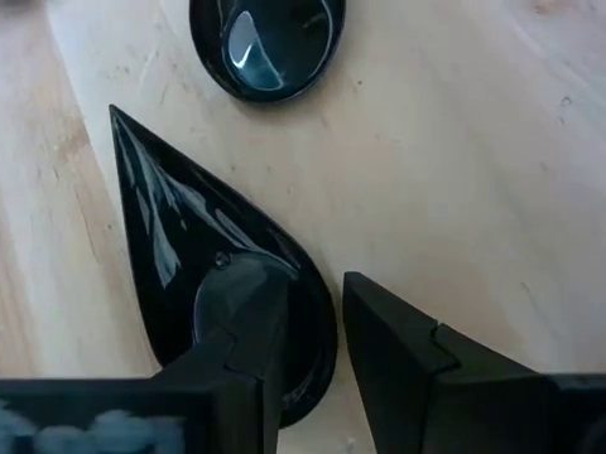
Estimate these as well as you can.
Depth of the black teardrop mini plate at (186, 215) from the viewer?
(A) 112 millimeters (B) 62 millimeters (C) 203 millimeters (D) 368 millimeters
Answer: (A)
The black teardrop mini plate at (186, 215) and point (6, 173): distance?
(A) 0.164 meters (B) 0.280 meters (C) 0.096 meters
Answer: (C)
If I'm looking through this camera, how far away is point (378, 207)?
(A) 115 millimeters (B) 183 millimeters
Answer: (A)
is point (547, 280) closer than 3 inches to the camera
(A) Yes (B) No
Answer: (B)
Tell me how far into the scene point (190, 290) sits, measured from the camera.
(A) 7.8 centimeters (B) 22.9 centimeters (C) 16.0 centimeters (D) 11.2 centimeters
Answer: (D)
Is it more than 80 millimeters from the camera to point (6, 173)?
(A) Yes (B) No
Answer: (A)
